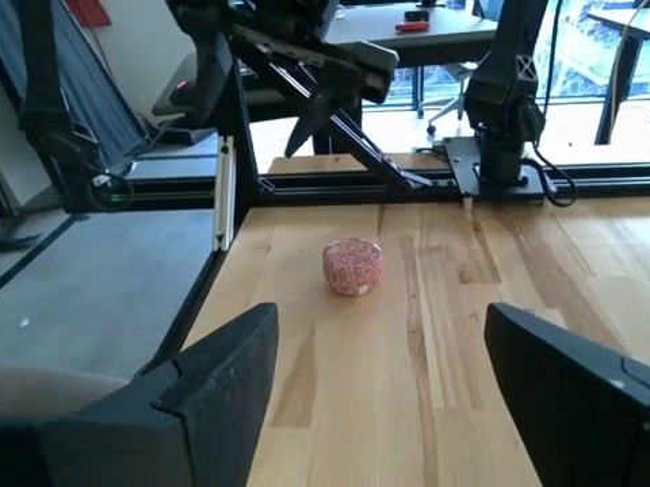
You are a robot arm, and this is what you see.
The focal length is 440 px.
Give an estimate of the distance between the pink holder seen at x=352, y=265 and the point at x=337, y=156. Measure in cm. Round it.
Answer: 35 centimetres
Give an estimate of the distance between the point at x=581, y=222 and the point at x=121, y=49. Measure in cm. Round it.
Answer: 353 centimetres
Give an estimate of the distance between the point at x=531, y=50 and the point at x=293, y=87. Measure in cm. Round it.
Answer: 29 centimetres
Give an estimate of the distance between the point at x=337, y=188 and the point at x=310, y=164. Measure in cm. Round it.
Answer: 11 centimetres
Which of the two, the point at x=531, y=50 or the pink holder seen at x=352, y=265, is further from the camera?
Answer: The point at x=531, y=50
